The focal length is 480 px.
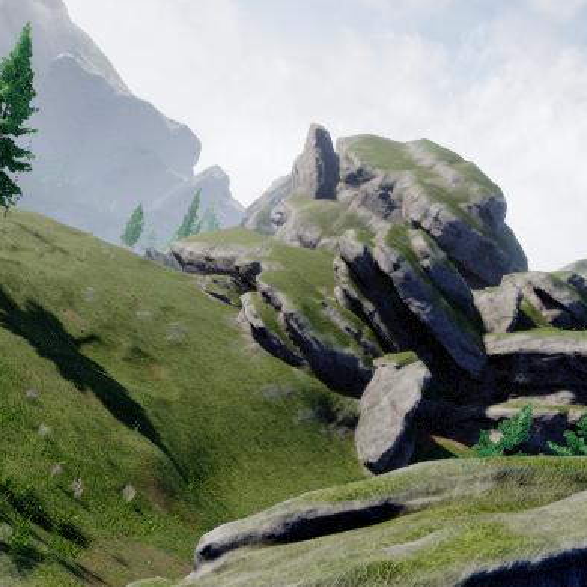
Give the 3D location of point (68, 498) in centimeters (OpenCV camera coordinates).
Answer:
(-786, 720, 1614)

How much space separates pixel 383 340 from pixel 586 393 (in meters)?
17.0

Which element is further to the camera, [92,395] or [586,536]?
[92,395]

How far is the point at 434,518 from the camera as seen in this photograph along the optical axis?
259 inches

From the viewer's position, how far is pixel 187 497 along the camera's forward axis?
24056 millimetres

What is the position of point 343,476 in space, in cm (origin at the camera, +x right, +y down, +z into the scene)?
(372, 1361, 3466)

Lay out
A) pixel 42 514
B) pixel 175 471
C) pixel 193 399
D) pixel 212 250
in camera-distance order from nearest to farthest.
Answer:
pixel 42 514, pixel 175 471, pixel 193 399, pixel 212 250

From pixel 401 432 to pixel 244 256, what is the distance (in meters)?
32.2

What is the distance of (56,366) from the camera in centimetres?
2750

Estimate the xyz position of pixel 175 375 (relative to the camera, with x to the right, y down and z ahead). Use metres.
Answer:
(-8.88, 6.26, 35.58)

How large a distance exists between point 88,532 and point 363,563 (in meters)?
12.8

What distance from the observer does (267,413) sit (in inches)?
1439

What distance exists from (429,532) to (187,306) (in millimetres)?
41854

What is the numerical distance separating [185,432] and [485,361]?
88.5ft

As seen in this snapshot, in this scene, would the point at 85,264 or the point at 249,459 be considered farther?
the point at 85,264

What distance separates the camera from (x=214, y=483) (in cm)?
2804

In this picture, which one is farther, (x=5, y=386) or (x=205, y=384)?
(x=205, y=384)

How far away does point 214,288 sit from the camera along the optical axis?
5412 cm

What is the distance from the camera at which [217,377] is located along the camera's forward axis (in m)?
37.8

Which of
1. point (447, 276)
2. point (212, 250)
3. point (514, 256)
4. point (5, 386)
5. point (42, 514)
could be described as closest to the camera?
point (42, 514)

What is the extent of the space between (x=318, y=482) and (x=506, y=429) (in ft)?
47.2

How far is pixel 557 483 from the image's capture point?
6.96 m

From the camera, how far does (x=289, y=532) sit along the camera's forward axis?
7090mm
